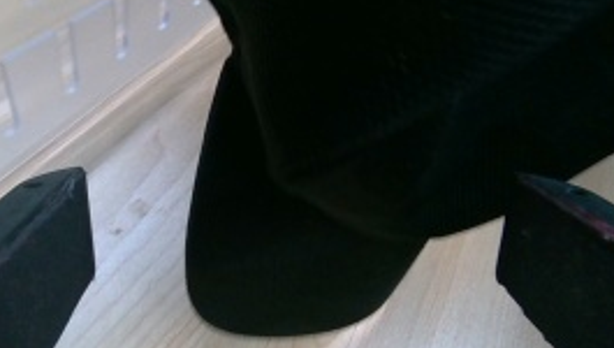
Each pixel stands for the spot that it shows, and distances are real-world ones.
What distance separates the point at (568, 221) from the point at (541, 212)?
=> 0.6 centimeters
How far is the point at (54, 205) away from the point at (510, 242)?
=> Looks like 8.3 centimeters.
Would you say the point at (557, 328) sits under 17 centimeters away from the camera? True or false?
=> true
